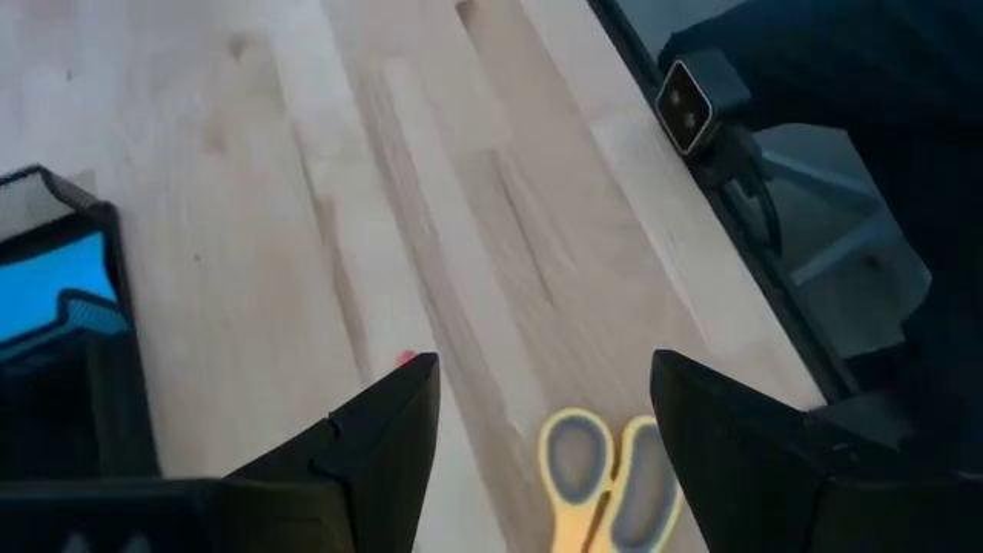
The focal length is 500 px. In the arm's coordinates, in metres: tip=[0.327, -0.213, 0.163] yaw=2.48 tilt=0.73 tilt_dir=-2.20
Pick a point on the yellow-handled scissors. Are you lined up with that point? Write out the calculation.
Yellow-handled scissors: at (610, 480)
Spot straight below the gripper: (524, 434)
Gap right in the picture ≈ 0.043 m
Gap up in the picture ≈ -0.023 m
Picture right, in the arm's axes = (cos(yaw), sin(yaw)) = (cos(2.48), sin(2.48)) = (-0.789, 0.614)
Picture up, in the arm's axes = (-sin(yaw), cos(yaw)) = (-0.614, -0.789)
Move = gap right × picture right + gap up × picture up = 0.043 × (-0.789, 0.614) + (-0.023) × (-0.614, -0.789) = (-0.020, 0.045) m
Goal = tip + move = (0.327, -0.213) + (-0.020, 0.045) = (0.307, -0.168) m
Distance to move = √((-0.020)² + 0.045²) = 0.049 m
Lined up (within 0.02 m)? 0.049 ≥ 0.02, so no
